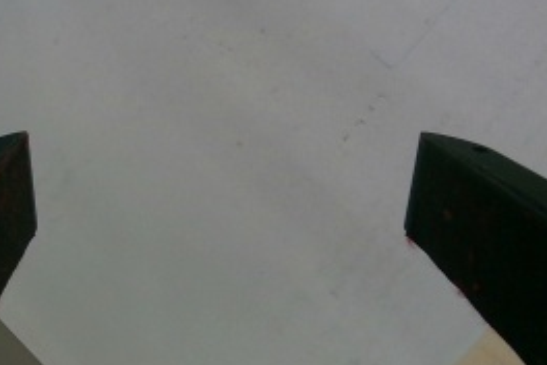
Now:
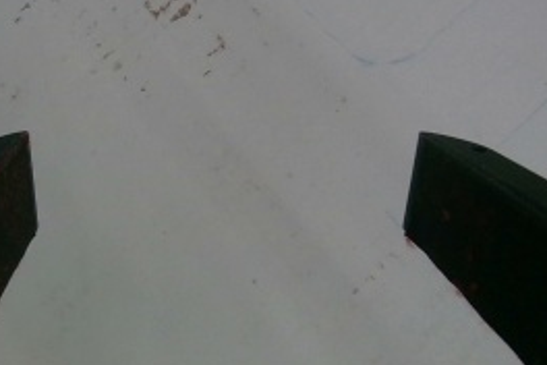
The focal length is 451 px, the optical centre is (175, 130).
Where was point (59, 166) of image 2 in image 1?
[29, 66]
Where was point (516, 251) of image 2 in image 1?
on the gripper
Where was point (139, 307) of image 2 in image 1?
[134, 189]
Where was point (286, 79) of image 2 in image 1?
out of view
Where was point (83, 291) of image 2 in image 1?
[76, 183]
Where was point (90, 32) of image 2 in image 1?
out of view
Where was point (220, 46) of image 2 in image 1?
out of view
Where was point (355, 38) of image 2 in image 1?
out of view
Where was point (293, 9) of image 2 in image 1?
out of view
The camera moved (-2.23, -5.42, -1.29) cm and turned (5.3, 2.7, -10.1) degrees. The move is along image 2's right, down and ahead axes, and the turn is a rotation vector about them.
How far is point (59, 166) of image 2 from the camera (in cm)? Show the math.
In image 1: (29, 66)
Lens distortion: small
With the camera's turn undone = (29, 66) rotated by (-5.3, -2.7, 10.1) degrees = (17, 81)
Parallax in y = 81 - 166 = -85 px
Pixels from centre = 81 - 130 = -49 px
Depth = (focal length × move down - pixels from centre × move ahead) / parallax = (451 × (-5.42) - (-49) × (-1.29)) / (-85) = (-2444.42 - 63.21) / (-85) = -2507.63 / (-85) = 29.5 cm
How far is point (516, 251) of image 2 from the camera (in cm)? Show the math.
In image 1: it moves with the camera, so can't triangulate
Depth ≈ 7.1 cm
